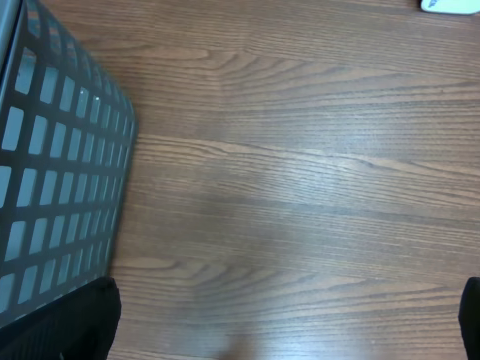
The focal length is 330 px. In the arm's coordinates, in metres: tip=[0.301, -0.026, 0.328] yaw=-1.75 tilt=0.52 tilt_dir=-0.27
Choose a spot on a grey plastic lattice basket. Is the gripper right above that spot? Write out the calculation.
Grey plastic lattice basket: pixel (50, 128)
Where the gripper would land: (269, 222)
Gap right in the image ≈ -0.160 m
Gap up in the image ≈ 0.079 m
Image right, in the arm's axes = (cos(yaw), sin(yaw)) = (cos(-1.75), sin(-1.75)) = (-0.178, -0.984)
Image up, in the arm's axes = (-sin(yaw), cos(yaw)) = (0.984, -0.178)
Move = gap right · image right + gap up · image up = -0.160 · (-0.178, -0.984) + 0.079 · (0.984, -0.178) = (0.106, 0.143) m
Goal = tip + move = (0.301, -0.026) + (0.106, 0.143) = (0.407, 0.117) m
Length of the move = √(0.106² + 0.143²) = 0.178 m
Lined up (within 0.02 m)? 0.178 ≥ 0.02, so no
